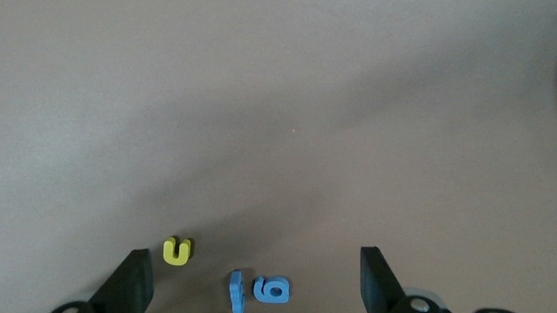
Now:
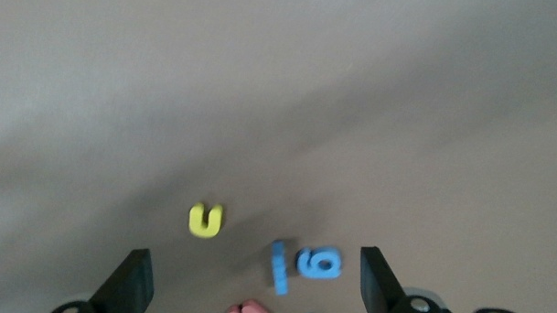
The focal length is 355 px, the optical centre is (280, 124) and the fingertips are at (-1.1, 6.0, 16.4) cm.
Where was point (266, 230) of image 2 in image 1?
[227, 261]
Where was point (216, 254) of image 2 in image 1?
[185, 280]
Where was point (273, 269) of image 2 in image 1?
[231, 295]
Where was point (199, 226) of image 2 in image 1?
[171, 256]
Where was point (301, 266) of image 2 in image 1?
[256, 292]
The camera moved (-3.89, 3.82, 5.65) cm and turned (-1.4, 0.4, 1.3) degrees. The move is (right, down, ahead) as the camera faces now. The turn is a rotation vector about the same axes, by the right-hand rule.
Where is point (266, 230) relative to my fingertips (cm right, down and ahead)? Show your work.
In image 1: (227, 261)
Lens distortion: small
Without the rotation = (227, 261) rotated by (1.4, -0.4, -1.3) degrees = (228, 252)
Disparity in x = 228 - 266 = -38 px
Pixels from centre = 228 - 280 = -52 px
Depth = (focal length * move right - pixels from centre * move ahead) / disparity = (355 * (-3.89) - (-52) * 5.65) / (-38) = (-1380.95 - (-293.8)) / (-38) = -1087.15 / (-38) = 28.6 cm
Right of the camera = (x - centre x) * depth / focal length = (266 - 280) * 28.6 / 355 = -1.1 cm
Down from the camera = (y - centre y) * depth / focal length = (230 - 124) * 28.6 / 355 = 8.5 cm
Offset = (right, down, depth) - fingertips = (-1.1, 8.5, 28.6) - (-1.1, 6.0, 16.4) = (0.0, 2.5, 12.2) cm
Between the fingers? no
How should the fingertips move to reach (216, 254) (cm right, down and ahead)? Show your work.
In image 1: (185, 280)
Lens distortion: small
Without the rotation = (185, 280) rotated by (1.4, -0.4, -1.3) degrees = (187, 272)
Disparity in x = 187 - 216 = -29 px
Pixels from centre = 187 - 280 = -93 px
Depth = (focal length * move right - pixels from centre * move ahead) / disparity = (355 * (-3.89) - (-93) * 5.65) / (-29) = (-1380.95 - (-525.45)) / (-29) = -855.5 / (-29) = 29.5 cm
Right of the camera = (x - centre x) * depth / focal length = (216 - 280) * 29.5 / 355 = -5.3 cm
Down from the camera = (y - centre y) * depth / focal length = (254 - 124) * 29.5 / 355 = 10.8 cm
Offset = (right, down, depth) - fingertips = (-5.3, 10.8, 29.5) - (-1.1, 6.0, 16.4) = (-4.2, 4.8, 13.1) cm
Between the fingers? no
